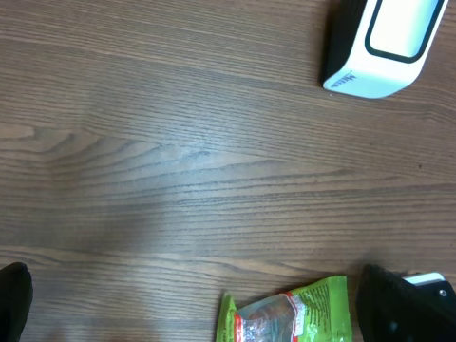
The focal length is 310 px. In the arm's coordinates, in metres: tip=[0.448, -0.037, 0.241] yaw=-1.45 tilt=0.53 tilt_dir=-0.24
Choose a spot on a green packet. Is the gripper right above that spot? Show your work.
Green packet: pixel (300, 314)
Going straight down, the gripper lands at: (143, 210)
Gap right in the picture ≈ 0.178 m
Gap up in the picture ≈ -0.119 m
Picture right, in the arm's axes = (cos(yaw), sin(yaw)) = (cos(-1.45), sin(-1.45)) = (0.121, -0.993)
Picture up, in the arm's axes = (-sin(yaw), cos(yaw)) = (0.993, 0.121)
Move = gap right × picture right + gap up × picture up = 0.178 × (0.121, -0.993) + (-0.119) × (0.993, 0.121) = (-0.097, -0.191) m
New position = tip + move = (0.448, -0.037) + (-0.097, -0.191) = (0.351, -0.228) m
Distance to move = √((-0.097)² + (-0.191)²) = 0.214 m
Lined up (within 0.02 m)? 0.214 ≥ 0.02, so no
